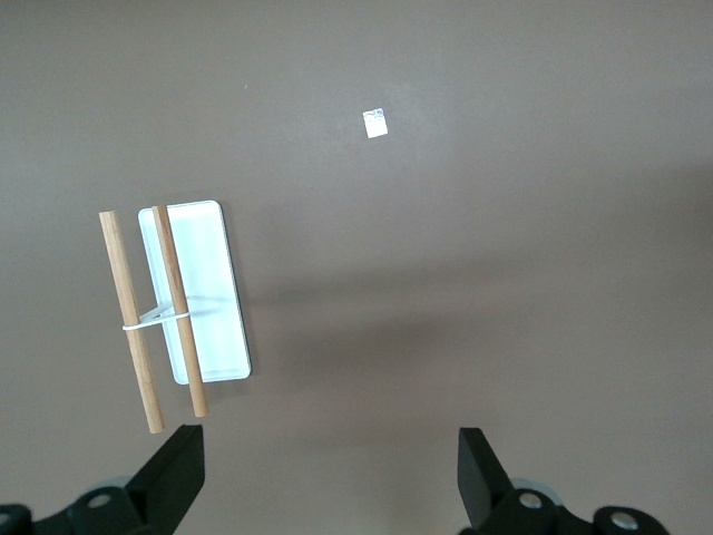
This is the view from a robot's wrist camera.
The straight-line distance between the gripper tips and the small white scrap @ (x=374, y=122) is 440 mm.
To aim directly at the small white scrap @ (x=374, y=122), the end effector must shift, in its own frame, up.
